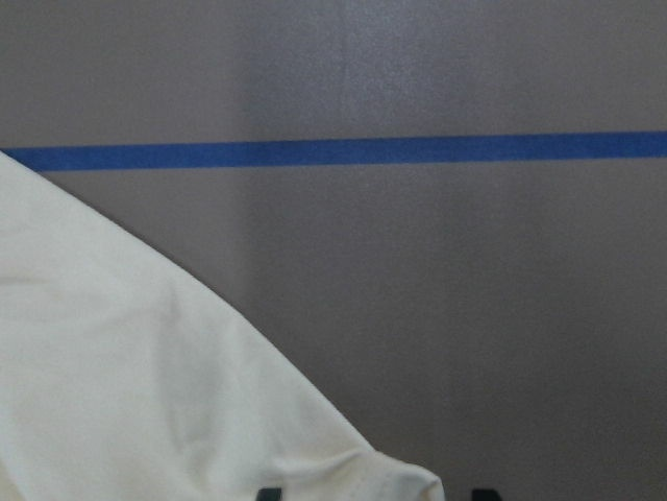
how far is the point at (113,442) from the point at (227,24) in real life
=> 6.5 in
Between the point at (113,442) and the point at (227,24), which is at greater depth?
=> The point at (227,24)
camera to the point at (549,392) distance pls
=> 6.7 in
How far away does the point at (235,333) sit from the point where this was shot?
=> 6.8 in
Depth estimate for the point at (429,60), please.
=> 7.4 in
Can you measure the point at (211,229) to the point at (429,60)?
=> 4.2 in
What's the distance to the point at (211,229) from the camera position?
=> 7.2 in
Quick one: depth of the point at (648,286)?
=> 6.8 in
